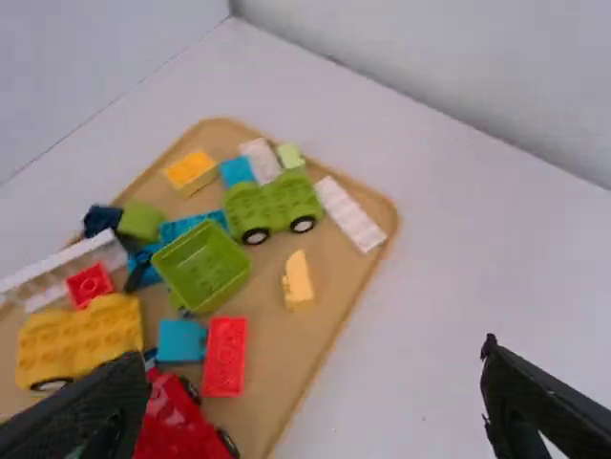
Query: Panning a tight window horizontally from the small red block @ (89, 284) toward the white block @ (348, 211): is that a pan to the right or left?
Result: Right
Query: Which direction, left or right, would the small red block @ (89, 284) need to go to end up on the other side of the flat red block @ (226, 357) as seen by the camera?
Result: Right
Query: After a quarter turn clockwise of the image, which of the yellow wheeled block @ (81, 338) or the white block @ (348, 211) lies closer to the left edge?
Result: The yellow wheeled block
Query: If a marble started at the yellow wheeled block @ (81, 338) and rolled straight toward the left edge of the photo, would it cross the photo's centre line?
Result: No
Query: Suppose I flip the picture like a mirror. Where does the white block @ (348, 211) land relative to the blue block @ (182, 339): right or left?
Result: Left
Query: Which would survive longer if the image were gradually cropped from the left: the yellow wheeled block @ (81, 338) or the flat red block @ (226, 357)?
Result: The flat red block
